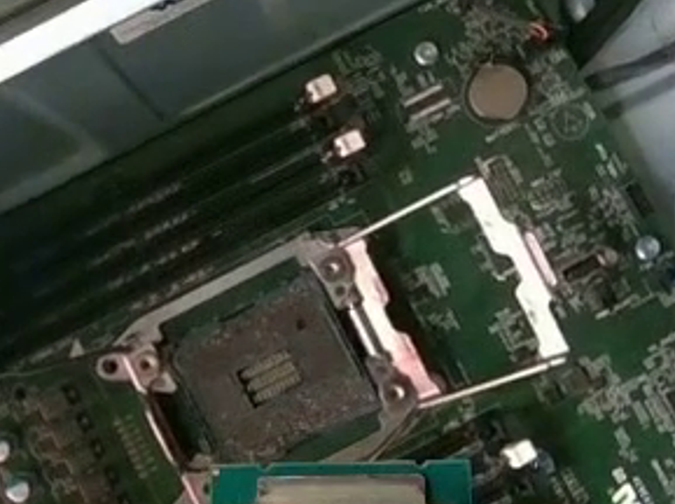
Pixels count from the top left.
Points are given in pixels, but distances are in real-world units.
Going straight from the spot at (89, 486) to the spot at (1, 449) covers 3.2 cm.
Going straight from the spot at (634, 477) to the spot at (638, 439) covers 1.3 cm.
The z-distance from the camera to the spot at (89, 486) is 30.8 cm.
From the viewpoint of this photo, the spot at (166, 145) is 31.8 cm away.
Measured point to point, the spot at (433, 351) and the spot at (117, 463) are 11.4 cm apart.
